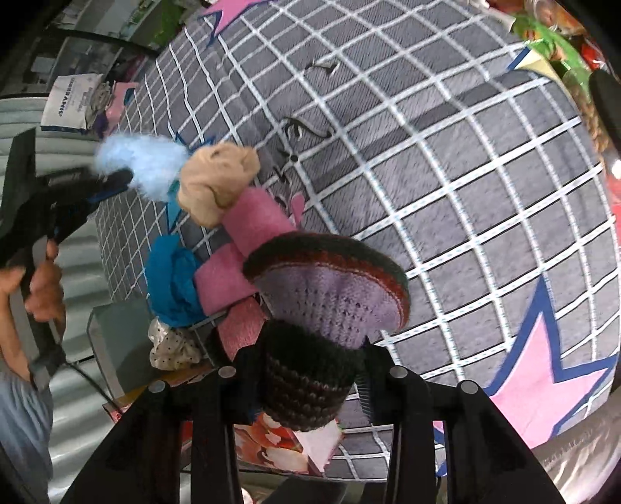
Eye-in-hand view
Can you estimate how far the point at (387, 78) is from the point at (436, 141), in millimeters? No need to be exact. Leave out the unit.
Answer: 63
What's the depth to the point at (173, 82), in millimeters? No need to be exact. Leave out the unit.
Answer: 242
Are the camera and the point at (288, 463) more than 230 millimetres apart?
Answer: no
